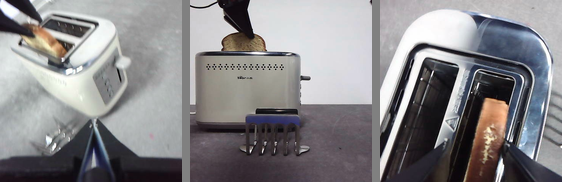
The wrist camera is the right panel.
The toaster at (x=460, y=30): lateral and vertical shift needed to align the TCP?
Just 0.015 metres to the left and 0.072 metres up.
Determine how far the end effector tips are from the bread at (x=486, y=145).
The gap is 0.012 metres.
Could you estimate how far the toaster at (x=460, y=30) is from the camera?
Roughly 0.192 metres from the viewpoint.
